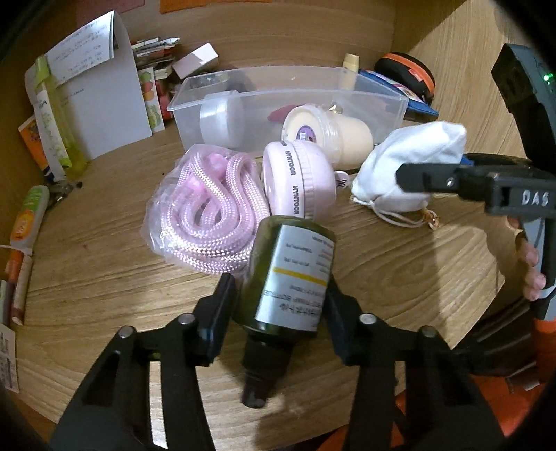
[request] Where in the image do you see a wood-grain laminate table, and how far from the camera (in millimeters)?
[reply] column 104, row 277, 123mm
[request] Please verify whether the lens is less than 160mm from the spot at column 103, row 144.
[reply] nope
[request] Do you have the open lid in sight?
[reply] nope
